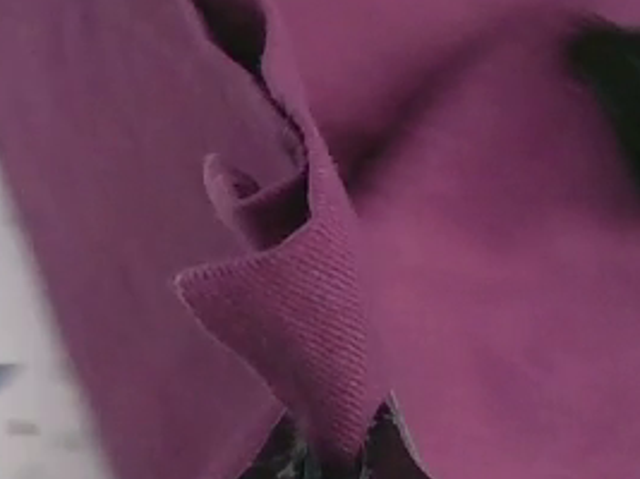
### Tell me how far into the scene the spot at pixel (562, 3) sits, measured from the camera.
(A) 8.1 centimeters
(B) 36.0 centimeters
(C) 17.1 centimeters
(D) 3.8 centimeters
B

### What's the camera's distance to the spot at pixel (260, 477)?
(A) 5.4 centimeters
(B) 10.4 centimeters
B

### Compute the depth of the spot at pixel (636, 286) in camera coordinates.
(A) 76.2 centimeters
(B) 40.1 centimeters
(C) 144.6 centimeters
B

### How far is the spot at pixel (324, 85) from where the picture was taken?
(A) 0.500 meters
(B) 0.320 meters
B

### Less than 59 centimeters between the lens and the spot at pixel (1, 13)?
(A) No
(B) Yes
B

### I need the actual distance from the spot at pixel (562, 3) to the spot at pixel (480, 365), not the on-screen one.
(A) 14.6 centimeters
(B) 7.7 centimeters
A

